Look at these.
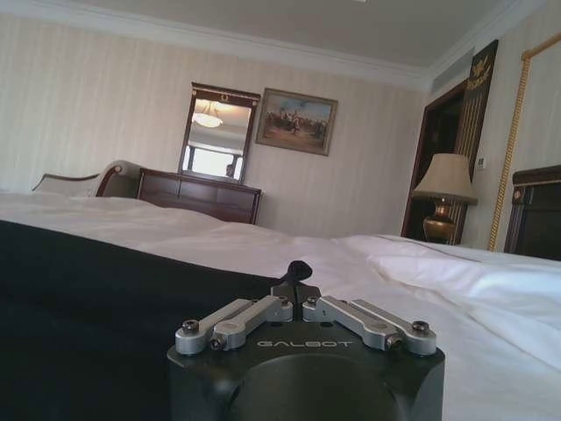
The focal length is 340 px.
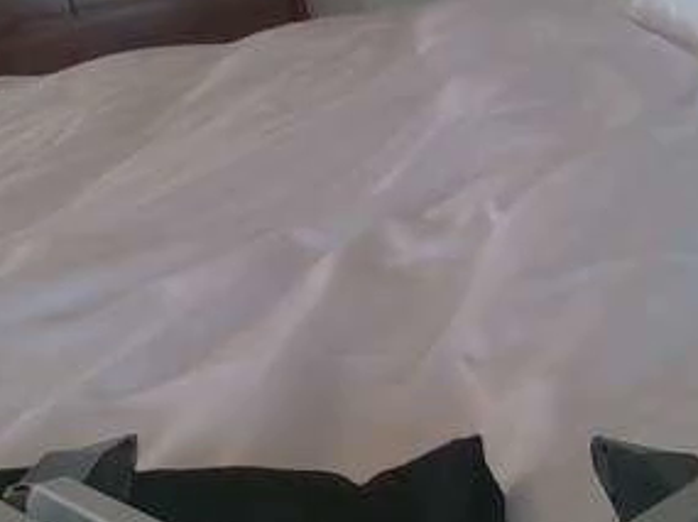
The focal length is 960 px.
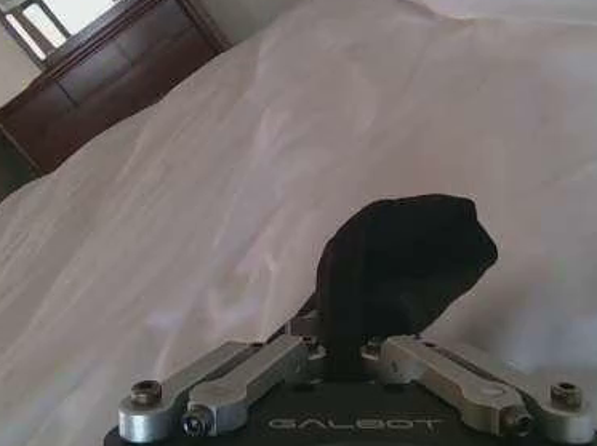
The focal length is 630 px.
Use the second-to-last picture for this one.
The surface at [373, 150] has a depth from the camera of 0.69 m.
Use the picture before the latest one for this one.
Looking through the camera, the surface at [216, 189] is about 0.66 m away.
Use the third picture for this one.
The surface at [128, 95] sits 3.06 m from the camera.
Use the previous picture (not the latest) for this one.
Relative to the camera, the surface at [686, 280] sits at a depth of 0.39 m.
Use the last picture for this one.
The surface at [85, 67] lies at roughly 3.00 m from the camera.
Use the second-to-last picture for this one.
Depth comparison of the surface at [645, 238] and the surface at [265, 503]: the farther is the surface at [645, 238].
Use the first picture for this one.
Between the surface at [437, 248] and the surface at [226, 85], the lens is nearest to the surface at [437, 248].
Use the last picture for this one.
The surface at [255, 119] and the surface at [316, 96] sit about 0.11 m from each other.
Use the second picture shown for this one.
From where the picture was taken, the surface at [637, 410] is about 0.32 m away.
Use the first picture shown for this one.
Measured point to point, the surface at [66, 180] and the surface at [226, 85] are 1.98 m apart.
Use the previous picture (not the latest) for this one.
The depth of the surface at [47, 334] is 0.48 m.
